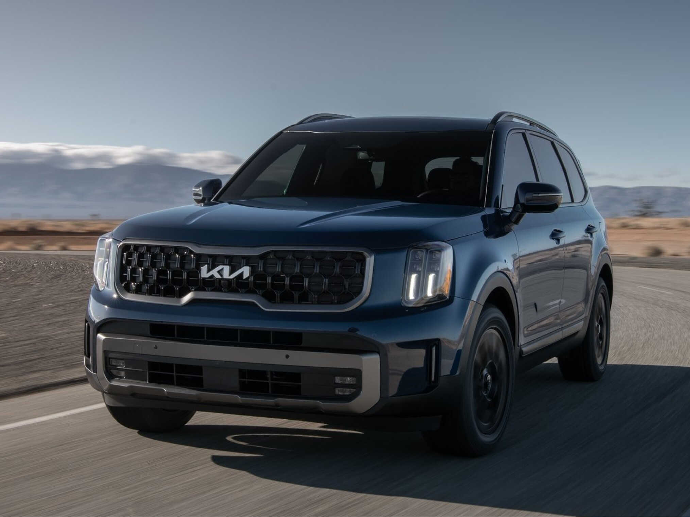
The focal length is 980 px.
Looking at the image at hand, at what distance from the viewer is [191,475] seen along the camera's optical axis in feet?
15.8

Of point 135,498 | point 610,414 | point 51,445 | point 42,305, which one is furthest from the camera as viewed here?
point 42,305

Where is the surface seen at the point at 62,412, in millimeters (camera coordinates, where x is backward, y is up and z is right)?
(-6455, -1005, -1840)

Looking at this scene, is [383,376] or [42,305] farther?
[42,305]

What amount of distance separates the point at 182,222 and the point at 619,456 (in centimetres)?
266

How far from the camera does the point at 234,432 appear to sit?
19.0 ft

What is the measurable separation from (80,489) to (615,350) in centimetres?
642

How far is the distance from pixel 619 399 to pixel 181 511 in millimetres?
3864

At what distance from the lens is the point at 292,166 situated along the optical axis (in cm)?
665

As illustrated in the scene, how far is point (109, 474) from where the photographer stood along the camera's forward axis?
486cm

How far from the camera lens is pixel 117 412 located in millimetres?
5630

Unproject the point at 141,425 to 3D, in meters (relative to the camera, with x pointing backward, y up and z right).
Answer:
(-5.71, -0.97, -1.17)

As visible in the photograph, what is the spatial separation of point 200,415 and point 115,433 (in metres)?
0.66

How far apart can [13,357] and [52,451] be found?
3.82 metres

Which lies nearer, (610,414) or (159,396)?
(159,396)

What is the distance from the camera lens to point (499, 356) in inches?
215

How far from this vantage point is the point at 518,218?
5843mm

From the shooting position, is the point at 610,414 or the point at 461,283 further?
the point at 610,414

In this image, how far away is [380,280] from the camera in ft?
15.1

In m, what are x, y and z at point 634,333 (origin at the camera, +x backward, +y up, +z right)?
(-11.04, -0.85, 3.28)

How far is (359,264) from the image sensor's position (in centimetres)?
463

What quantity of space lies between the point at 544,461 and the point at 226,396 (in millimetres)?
1763

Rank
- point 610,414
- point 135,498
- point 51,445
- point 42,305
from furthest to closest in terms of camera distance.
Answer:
point 42,305, point 610,414, point 51,445, point 135,498
